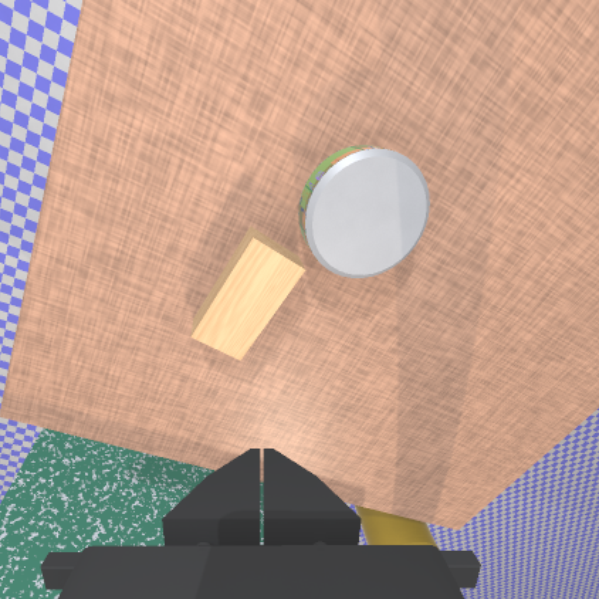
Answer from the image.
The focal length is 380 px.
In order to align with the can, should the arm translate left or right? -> right
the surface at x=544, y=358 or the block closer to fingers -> block
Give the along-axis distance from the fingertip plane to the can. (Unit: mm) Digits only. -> 125
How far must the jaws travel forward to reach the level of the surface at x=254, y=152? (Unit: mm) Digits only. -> 147
